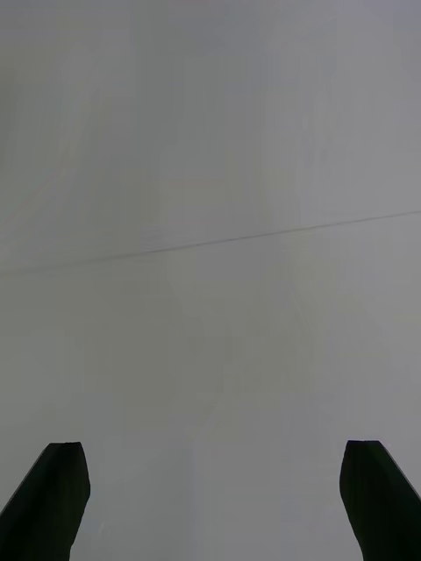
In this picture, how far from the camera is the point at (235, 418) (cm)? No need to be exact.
25 cm
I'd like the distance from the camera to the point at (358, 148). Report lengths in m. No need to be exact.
0.27 m
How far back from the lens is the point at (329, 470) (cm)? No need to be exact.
25 cm
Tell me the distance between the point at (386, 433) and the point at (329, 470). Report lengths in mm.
49 mm
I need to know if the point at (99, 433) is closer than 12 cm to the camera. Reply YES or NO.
NO
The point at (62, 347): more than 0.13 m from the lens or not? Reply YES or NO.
YES
